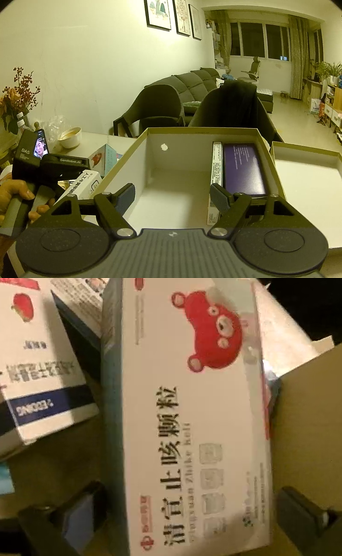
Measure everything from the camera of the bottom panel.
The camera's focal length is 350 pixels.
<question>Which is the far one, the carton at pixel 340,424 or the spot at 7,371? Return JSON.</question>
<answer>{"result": "carton at pixel 340,424"}</answer>
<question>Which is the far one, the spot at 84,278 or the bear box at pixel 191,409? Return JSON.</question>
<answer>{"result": "spot at 84,278"}</answer>
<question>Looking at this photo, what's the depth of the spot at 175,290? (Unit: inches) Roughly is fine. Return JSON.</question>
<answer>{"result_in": 6}</answer>
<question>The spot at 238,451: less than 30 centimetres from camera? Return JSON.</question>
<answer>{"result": true}</answer>
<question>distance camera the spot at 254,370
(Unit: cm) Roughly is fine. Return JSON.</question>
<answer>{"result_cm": 16}</answer>
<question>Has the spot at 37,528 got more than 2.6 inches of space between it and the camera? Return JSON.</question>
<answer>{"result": true}</answer>
